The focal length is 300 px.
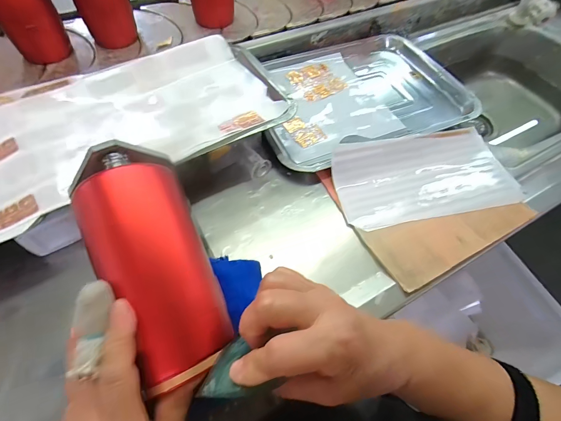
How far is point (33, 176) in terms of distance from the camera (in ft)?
1.086

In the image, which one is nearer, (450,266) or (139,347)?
(139,347)

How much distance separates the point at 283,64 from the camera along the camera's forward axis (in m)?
0.547

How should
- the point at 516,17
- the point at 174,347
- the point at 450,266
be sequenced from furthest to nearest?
1. the point at 516,17
2. the point at 450,266
3. the point at 174,347

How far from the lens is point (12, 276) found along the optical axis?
334mm

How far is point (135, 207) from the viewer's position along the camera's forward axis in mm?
241

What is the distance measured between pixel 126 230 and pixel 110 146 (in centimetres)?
8.8

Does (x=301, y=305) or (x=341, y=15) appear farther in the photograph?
(x=341, y=15)

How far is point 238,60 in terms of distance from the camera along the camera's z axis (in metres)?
0.456

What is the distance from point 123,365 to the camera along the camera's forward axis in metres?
0.189

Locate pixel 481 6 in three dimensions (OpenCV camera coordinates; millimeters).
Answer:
(540, -550, 802)

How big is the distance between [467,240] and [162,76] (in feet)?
1.526

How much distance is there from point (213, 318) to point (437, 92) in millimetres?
527

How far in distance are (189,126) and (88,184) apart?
17.9cm

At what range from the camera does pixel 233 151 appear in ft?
1.345

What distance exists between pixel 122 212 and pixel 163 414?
0.148 m

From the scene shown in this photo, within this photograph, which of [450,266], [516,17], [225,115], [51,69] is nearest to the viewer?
[450,266]

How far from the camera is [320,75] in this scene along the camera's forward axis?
0.538 m

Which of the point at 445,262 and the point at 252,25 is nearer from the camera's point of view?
the point at 445,262

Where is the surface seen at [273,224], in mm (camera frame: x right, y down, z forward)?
(-9, 17, 379)

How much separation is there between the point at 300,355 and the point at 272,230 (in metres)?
0.214

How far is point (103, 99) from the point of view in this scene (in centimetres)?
40.2

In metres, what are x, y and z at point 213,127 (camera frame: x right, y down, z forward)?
(-0.087, -0.109, 0.391)
